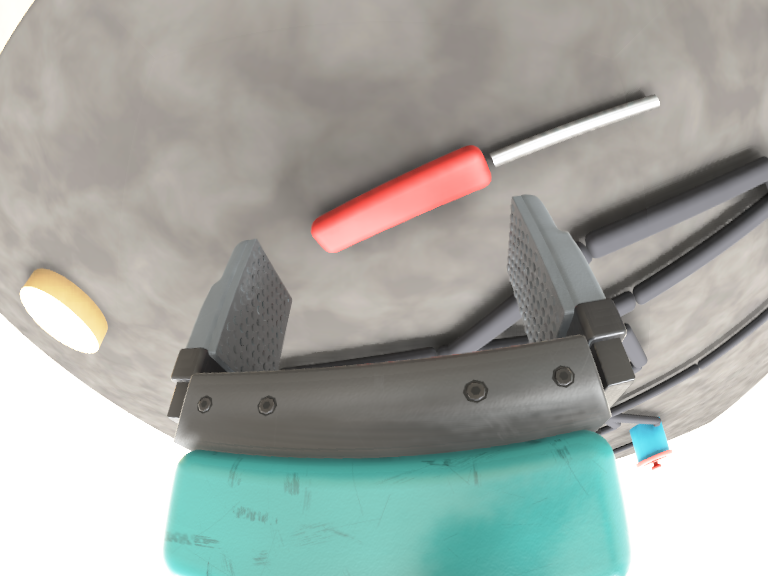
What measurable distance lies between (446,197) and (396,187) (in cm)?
2.3

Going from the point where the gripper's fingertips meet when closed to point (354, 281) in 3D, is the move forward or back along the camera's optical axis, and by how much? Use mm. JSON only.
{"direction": "forward", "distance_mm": 73}

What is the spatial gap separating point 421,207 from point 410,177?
15 millimetres

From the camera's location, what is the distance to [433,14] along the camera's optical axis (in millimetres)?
97

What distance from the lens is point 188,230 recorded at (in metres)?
0.172

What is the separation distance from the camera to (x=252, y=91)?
11.8 cm

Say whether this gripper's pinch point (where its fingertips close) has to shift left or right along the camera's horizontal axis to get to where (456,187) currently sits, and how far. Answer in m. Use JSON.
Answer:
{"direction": "right", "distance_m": 0.030}

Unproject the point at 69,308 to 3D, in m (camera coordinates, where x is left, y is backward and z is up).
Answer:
(0.261, -0.196, -0.017)

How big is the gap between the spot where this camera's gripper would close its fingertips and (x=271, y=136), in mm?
74

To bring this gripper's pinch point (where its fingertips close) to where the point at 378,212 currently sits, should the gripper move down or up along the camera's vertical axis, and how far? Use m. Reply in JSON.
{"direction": "up", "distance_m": 0.021}

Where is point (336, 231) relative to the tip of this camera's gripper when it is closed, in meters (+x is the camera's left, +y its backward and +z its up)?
(0.024, -0.029, 0.013)

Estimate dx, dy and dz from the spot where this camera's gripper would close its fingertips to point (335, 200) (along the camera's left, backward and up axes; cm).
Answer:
(2.5, -3.1, 2.9)

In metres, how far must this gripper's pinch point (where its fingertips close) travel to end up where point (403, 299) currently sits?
0.088

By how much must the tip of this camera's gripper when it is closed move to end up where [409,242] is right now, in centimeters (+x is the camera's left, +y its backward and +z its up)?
(-1.2, -5.1, 1.1)

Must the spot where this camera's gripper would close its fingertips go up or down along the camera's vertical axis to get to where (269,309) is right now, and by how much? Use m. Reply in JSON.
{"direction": "down", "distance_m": 0.022}

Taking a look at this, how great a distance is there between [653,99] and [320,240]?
17.5cm

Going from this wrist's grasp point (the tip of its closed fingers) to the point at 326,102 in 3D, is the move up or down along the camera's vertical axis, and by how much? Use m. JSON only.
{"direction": "up", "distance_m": 0.063}

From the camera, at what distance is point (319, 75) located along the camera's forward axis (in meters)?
0.116

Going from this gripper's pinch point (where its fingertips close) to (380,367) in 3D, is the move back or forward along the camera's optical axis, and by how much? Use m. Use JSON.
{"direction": "back", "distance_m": 0.062}

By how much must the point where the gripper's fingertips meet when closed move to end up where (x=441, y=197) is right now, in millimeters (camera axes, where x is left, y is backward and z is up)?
(-24, -14, 26)
